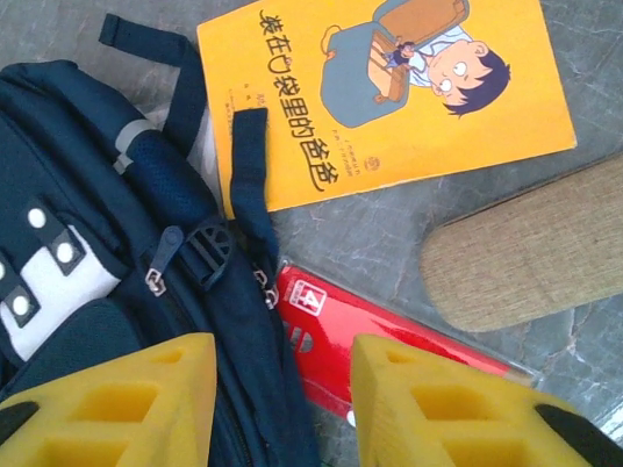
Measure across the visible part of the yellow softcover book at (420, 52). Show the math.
True span ≈ 20.8 cm
Edges: (210, 99), (544, 25)
Span in the image = √((544 - 210)² + (99 - 25)²) = 342 px
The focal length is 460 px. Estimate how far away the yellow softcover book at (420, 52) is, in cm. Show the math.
Distance from the camera = focal length · true span / span in the image = 460 · 20.8 / 342 = 28.0 cm
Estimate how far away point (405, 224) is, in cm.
28.4
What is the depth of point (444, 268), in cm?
24.5
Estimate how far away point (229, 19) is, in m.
0.318
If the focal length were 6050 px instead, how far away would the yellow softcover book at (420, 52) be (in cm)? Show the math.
Distance from the camera = focal length · true span / span in the image = 6050 · 20.8 / 342 = 368.0 cm
